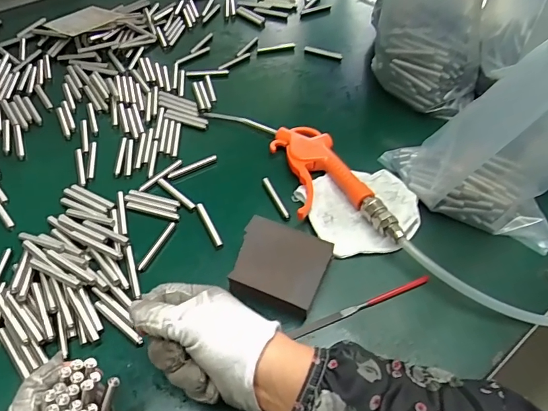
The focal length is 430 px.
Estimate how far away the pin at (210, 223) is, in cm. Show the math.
Endpoints: (198, 203), (220, 247)
True size ≈ 5.0 cm
Apparent size = √((220 − 198)² + (247 − 203)²) = 49 px
Depth = focal length × true size ÷ apparent size = 430 × 5.0 ÷ 49 = 43.9 cm
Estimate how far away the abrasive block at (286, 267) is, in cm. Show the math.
Endpoints: (238, 253), (320, 284)
True size ≈ 8.0 cm
Apparent size = √((320 − 238)² + (284 − 253)²) = 88 px
Depth = focal length × true size ÷ apparent size = 430 × 8.0 ÷ 88 = 39.1 cm
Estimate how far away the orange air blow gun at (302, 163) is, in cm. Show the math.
Endpoints: (203, 114), (402, 237)
True size ≈ 25.7 cm
Apparent size = √((402 − 203)² + (237 − 114)²) = 234 px
Depth = focal length × true size ÷ apparent size = 430 × 25.7 ÷ 234 = 47.2 cm
